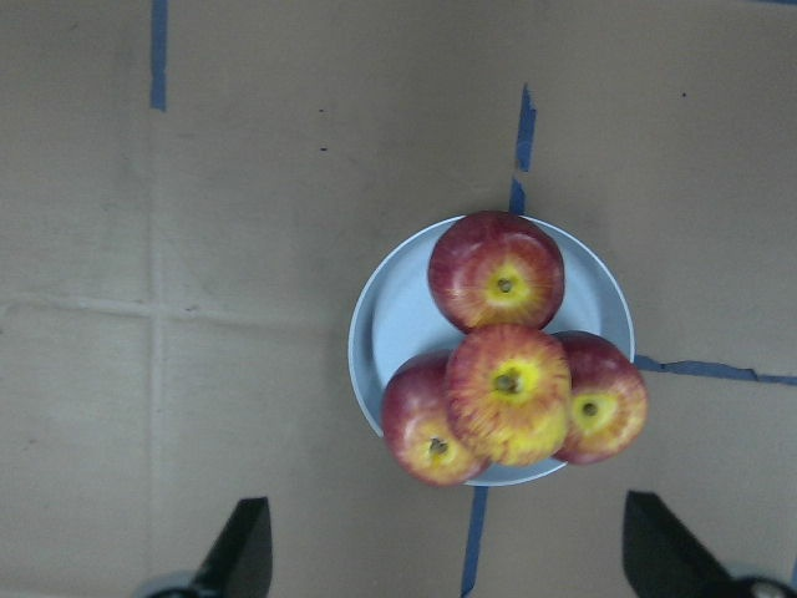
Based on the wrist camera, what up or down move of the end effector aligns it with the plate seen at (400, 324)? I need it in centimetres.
Jog 2.1 centimetres up.
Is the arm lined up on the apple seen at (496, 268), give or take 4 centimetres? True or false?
false
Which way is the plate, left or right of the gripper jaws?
Pretty sure it's left.
